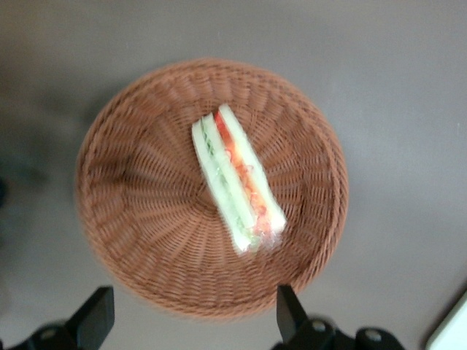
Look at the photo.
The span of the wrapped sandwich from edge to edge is 52 mm.
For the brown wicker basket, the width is 288 mm.
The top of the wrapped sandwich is 124 mm above the tabletop.
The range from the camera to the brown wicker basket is 342 mm.
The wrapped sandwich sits 252 mm from the camera.
